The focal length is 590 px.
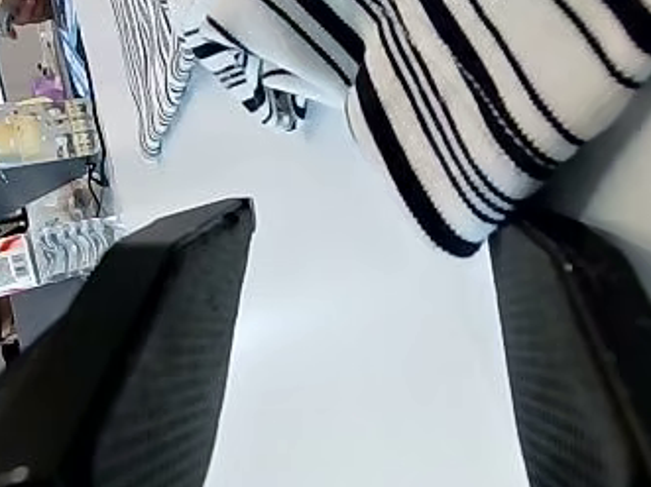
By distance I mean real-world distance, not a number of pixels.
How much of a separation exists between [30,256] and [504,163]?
732 millimetres

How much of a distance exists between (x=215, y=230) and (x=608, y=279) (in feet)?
0.163

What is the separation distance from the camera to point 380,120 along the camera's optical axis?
0.331 ft

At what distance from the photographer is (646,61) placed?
6.6 centimetres

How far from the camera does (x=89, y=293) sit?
70mm

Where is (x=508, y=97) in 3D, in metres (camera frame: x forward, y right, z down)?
(0.078, 0.025, -0.020)

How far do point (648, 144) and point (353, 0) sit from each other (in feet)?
0.188

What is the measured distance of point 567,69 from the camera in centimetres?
7.2

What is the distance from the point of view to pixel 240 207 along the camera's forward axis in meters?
0.087

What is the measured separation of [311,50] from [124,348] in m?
0.072

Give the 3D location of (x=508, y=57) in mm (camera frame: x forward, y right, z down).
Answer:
(77, 25, -25)

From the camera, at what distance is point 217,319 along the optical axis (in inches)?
3.35

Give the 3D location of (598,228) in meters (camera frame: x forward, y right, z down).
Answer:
(0.079, 0.038, -0.002)

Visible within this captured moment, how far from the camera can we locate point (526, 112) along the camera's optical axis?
7.7cm

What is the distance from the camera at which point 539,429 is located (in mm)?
73

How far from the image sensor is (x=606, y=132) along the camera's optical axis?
0.247 feet

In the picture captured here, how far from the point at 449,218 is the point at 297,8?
0.172 ft
